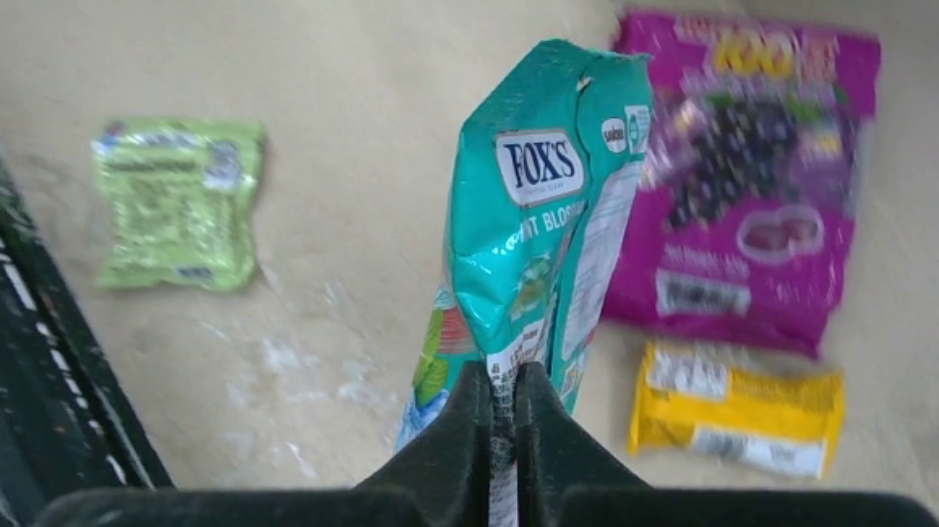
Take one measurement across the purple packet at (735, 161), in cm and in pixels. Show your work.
Real span ≈ 16.3 cm
Endpoints: (716, 340), (751, 19)
Span in the image = √((751 - 716)² + (340 - 19)²) = 323 px
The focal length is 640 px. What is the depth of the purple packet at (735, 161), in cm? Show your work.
Depth = focal length · real span / span in the image = 640 · 16.3 / 323 = 32.3 cm
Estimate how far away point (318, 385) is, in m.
0.362
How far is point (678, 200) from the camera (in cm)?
31.0
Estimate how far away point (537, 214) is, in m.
0.131
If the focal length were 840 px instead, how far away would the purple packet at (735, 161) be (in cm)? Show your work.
Depth = focal length · real span / span in the image = 840 · 16.3 / 323 = 42.4 cm
